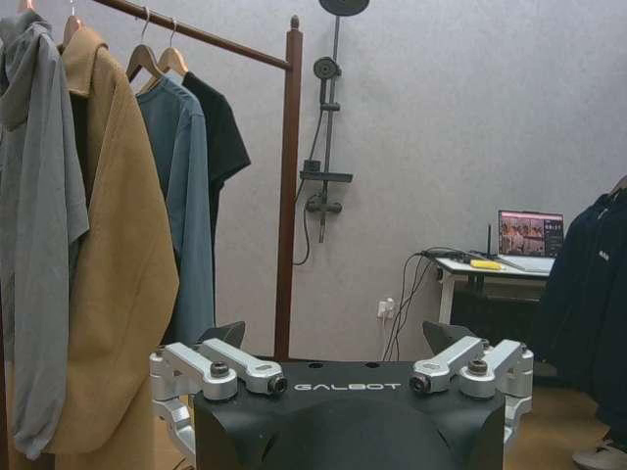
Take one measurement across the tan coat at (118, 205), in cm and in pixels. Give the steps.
Real span: about 62.4 cm
Edge pixels: (110, 438), (123, 71)
Apparent span = sqrt((123 - 110)^2 + (438 - 71)^2) = 367 px
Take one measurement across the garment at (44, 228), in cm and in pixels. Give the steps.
Real span: about 69.2 cm
Edge pixels: (44, 21), (44, 447)
Apparent span = 447 - 21 = 426 px
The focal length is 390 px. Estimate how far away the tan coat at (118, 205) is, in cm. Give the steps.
Depth = focal length * real span / apparent span = 390 * 62.4 / 367 = 66.3 cm
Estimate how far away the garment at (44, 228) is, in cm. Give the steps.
Depth = focal length * real span / apparent span = 390 * 69.2 / 426 = 63.4 cm
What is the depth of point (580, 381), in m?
1.216
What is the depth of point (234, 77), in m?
2.081
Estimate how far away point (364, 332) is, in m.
2.232
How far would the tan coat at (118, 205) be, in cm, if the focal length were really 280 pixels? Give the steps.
Depth = focal length * real span / apparent span = 280 * 62.4 / 367 = 47.6 cm
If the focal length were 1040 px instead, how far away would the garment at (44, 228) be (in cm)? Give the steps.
Depth = focal length * real span / apparent span = 1040 * 69.2 / 426 = 168.9 cm
